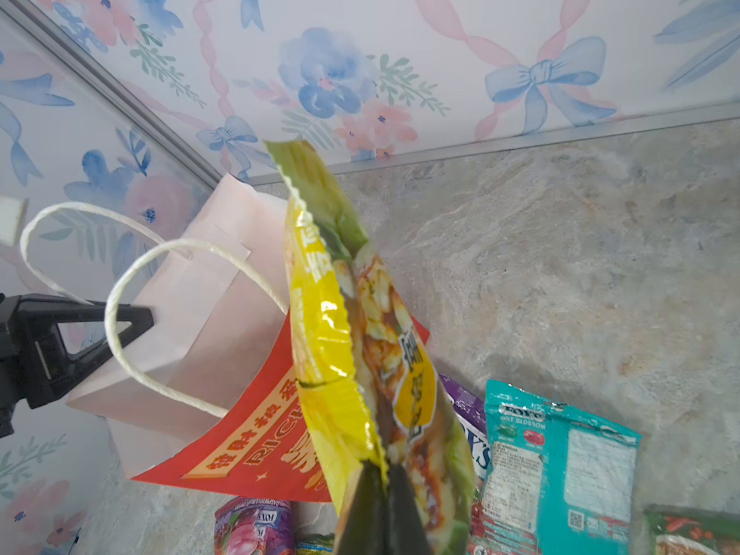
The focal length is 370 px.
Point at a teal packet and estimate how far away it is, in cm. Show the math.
Location: (551, 511)
Edges: (485, 486), (631, 503)
Size in pixels = √((631 - 485)² + (503 - 486)²) = 147 px
True size ≈ 12.1 cm
Distance from the camera = focal length × true size / size in pixels = 370 × 12.1 / 147 = 30.5 cm
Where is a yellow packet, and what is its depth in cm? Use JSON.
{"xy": [378, 412], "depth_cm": 9.0}
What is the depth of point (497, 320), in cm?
44.5
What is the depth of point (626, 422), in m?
0.352
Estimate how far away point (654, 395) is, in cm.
35.2
